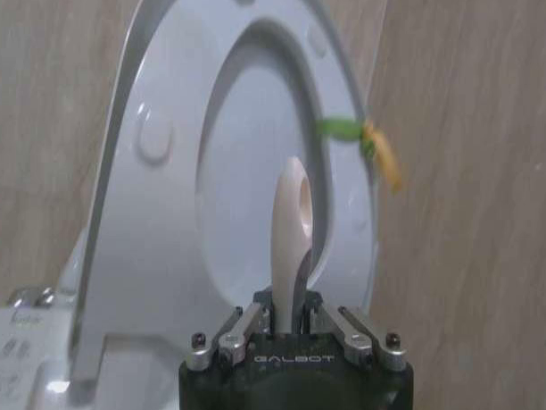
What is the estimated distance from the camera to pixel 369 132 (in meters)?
0.460

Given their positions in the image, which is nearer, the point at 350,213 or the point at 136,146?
the point at 136,146

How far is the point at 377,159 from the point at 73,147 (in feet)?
1.813

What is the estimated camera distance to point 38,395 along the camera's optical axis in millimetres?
293

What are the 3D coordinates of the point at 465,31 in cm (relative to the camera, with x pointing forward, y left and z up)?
(70.9, -47.4, 32.0)

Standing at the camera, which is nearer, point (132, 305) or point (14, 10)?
point (132, 305)

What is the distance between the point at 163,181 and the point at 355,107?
1.071 ft

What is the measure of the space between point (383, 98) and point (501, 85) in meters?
0.312

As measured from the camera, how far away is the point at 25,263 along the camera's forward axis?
52.6cm

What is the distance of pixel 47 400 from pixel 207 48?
33.6 cm

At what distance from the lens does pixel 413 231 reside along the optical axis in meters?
0.724

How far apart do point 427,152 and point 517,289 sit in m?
0.304

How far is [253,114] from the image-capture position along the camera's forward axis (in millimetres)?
434

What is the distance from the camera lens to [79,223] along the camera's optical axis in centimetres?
56.7

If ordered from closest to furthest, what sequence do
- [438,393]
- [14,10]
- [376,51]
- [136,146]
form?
[136,146] → [14,10] → [438,393] → [376,51]

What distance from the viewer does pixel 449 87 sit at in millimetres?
715

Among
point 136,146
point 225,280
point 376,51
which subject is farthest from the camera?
point 376,51

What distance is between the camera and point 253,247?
16.63 inches

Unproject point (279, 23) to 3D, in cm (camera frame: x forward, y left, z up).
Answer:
(43.6, -1.0, 20.3)

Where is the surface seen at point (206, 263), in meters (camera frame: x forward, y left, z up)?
(0.323, 0.074, -0.049)

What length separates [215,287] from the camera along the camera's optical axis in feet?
1.085

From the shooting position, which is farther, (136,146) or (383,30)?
(383,30)

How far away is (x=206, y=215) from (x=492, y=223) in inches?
22.50
